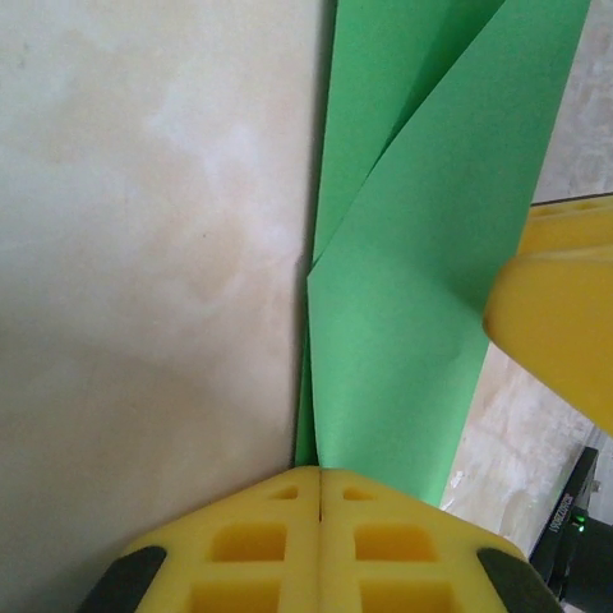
1. Determine the left-right offset of the green paper seen at [399, 281] from the fingertips. In meters, please.
right by 0.015m
2. For the green paper seen at [399, 281], give the up-or-down offset from the gripper's boresight in the wrist image. In meters, please.
up by 0.035m
3. Would the green paper seen at [399, 281] remain out ahead of the end effector after it moves 0.03m forward? True or false?
false
